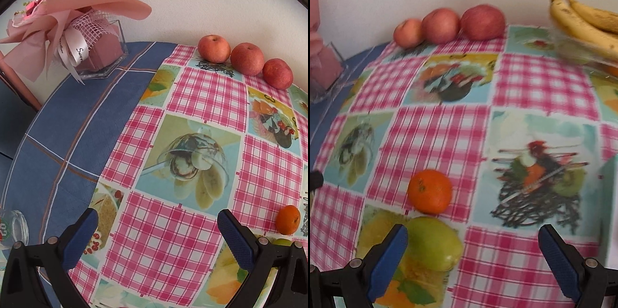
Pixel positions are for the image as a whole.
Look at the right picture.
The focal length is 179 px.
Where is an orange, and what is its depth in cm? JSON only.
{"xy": [430, 191], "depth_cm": 13.7}
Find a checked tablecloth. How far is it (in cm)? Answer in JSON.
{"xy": [519, 268], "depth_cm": 13.1}
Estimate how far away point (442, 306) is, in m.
0.129
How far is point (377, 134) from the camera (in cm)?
20.8
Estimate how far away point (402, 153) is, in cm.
18.9
